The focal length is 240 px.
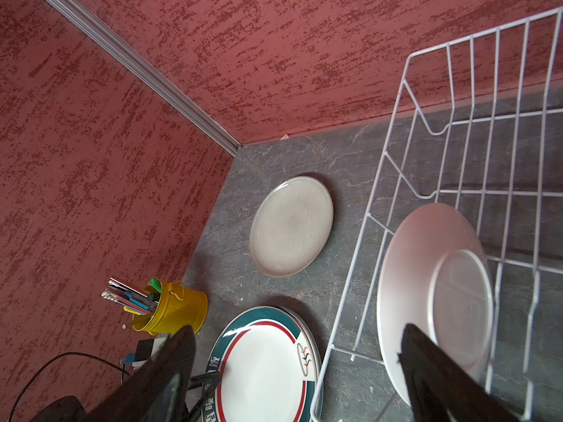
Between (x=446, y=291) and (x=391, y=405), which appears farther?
(x=391, y=405)

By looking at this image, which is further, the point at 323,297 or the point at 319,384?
the point at 323,297

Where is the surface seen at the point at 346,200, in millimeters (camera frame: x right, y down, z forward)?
(125, -19, 444)

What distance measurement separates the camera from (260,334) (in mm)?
428

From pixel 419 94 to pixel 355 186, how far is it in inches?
7.68

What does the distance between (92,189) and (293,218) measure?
1.546ft

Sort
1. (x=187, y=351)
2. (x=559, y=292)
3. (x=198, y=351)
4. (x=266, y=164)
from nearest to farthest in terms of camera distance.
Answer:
(x=187, y=351) → (x=559, y=292) → (x=198, y=351) → (x=266, y=164)

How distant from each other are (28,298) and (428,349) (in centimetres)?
71.3

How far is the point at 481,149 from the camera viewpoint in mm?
329

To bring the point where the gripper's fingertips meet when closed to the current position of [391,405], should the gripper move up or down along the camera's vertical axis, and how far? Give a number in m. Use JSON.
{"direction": "down", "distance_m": 0.171}

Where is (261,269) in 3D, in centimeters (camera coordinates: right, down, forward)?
(-3.8, 10.7, 47.4)

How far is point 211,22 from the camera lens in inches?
17.24

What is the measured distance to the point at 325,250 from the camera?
42.8cm

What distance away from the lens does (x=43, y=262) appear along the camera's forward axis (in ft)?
1.708

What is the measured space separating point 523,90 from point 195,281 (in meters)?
0.737

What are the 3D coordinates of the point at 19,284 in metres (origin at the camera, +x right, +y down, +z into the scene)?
(-0.513, 0.135, 0.499)

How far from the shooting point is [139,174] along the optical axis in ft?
2.096

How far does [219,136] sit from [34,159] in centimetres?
42.3

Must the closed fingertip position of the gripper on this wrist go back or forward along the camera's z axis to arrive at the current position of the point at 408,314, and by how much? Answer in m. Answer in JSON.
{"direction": "forward", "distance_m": 0.087}

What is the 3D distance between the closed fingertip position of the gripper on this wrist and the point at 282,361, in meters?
0.340

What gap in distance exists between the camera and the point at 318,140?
1.846ft

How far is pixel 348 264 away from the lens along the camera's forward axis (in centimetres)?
39.0

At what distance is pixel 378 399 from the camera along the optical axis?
0.964 ft

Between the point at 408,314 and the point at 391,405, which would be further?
the point at 391,405

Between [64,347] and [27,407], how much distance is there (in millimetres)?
105

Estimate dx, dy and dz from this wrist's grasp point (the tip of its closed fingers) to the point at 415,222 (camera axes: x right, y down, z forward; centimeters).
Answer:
(11.4, -4.0, 11.0)

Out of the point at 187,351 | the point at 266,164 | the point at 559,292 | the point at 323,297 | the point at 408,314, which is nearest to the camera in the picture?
the point at 187,351
